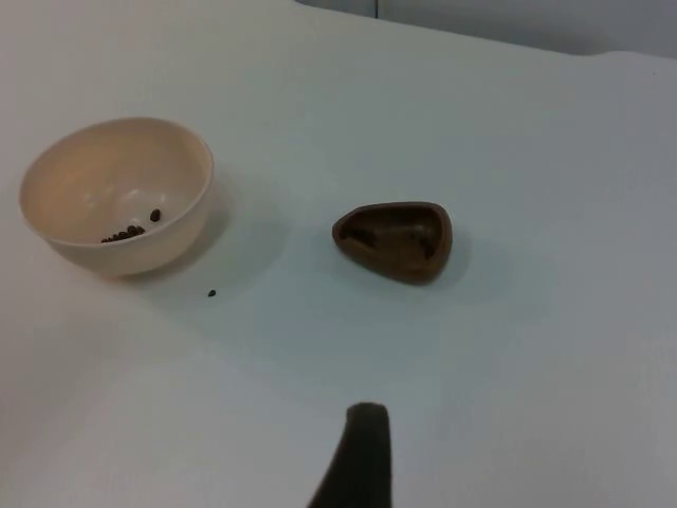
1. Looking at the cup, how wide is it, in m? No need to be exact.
About 0.09 m
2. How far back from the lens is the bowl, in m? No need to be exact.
About 0.56 m
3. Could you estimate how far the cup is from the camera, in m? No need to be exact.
About 0.52 m
